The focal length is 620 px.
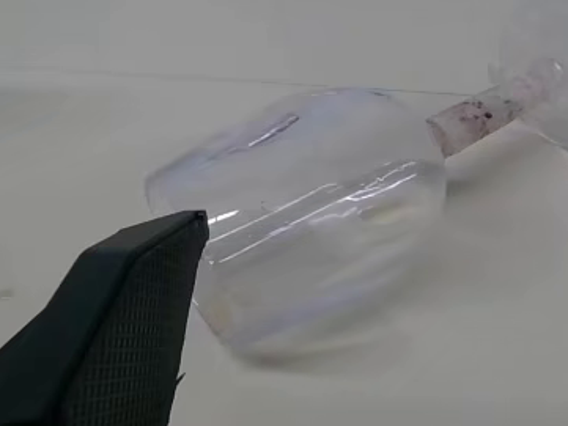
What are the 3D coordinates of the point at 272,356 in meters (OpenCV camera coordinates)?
(-0.003, 0.045, 0.200)

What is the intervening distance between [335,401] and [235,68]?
0.199m

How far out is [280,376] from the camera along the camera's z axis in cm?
19.5

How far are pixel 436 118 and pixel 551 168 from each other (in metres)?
0.067

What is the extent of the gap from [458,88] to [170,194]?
0.152 m

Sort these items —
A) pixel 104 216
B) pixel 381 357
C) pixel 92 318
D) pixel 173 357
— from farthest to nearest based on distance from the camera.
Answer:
pixel 104 216
pixel 381 357
pixel 173 357
pixel 92 318

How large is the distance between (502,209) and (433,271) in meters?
0.043

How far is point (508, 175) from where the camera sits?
0.247 metres

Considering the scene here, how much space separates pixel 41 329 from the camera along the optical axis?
0.069 meters

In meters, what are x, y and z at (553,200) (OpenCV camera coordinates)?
(0.106, -0.005, 0.235)

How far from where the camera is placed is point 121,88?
1.057ft

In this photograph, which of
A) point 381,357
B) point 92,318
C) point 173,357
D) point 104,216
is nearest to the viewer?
point 92,318

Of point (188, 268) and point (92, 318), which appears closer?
point (92, 318)

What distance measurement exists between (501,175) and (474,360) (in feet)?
0.296

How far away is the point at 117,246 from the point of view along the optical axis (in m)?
0.083

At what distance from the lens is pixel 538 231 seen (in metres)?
0.224

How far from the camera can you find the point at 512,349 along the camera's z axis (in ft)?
0.620

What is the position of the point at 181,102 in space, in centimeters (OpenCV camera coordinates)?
(-5.0, -5.4, 30.8)

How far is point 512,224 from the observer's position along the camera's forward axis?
0.747 feet

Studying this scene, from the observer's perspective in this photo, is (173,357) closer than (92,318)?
No

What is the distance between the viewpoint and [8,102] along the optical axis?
0.321m
